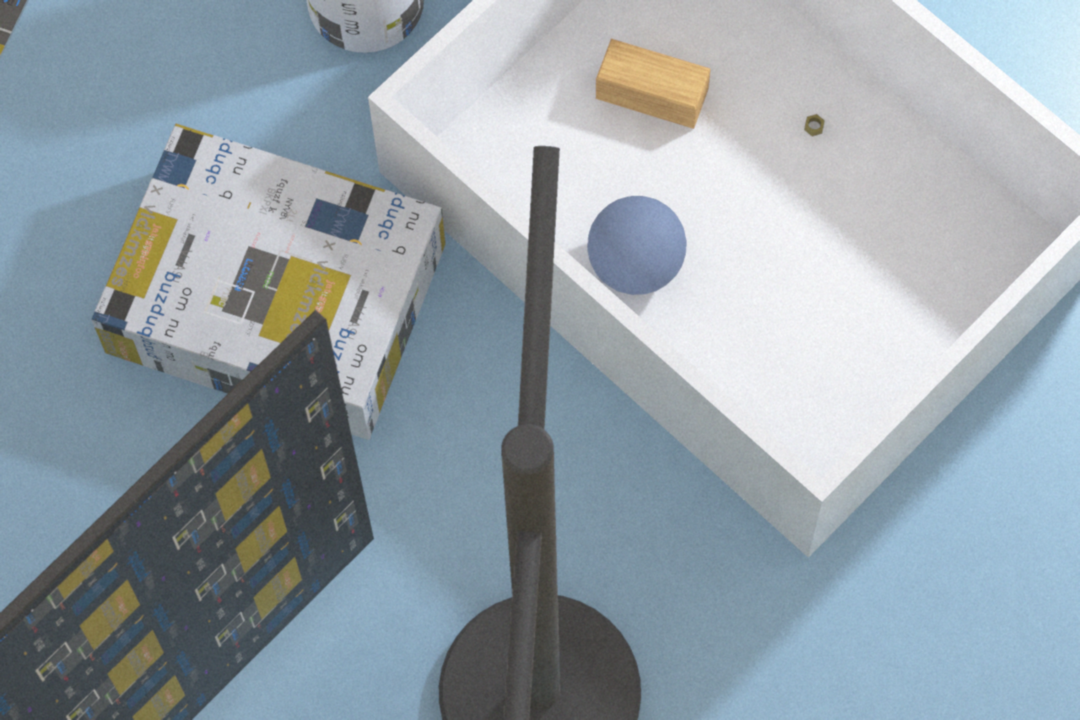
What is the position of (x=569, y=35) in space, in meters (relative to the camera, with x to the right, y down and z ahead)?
(0.020, -0.227, 2.121)

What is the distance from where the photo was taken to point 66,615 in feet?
5.06

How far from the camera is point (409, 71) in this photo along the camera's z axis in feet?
6.51

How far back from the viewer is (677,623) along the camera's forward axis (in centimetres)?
197.4

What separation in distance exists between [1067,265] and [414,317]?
435 mm

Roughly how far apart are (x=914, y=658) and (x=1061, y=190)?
32.7 cm

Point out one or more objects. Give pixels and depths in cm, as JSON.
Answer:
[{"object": "ball", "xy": [636, 244], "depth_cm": 199.6}, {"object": "nut", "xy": [814, 131], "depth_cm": 208.6}]

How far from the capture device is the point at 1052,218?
205.8cm

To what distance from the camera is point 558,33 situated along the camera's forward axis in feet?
6.96

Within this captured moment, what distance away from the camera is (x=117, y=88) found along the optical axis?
2.11 meters

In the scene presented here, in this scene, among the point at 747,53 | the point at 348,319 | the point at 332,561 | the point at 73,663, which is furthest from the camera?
the point at 747,53

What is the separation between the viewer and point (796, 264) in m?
2.06

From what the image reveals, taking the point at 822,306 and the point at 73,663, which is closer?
the point at 73,663

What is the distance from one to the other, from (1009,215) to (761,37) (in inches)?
8.45

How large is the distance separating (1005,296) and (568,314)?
0.941 feet

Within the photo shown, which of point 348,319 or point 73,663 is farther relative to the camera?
point 348,319

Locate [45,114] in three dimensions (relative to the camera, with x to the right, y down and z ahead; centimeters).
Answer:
(-34.5, -17.1, 210.8)

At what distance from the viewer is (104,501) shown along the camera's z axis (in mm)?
2008
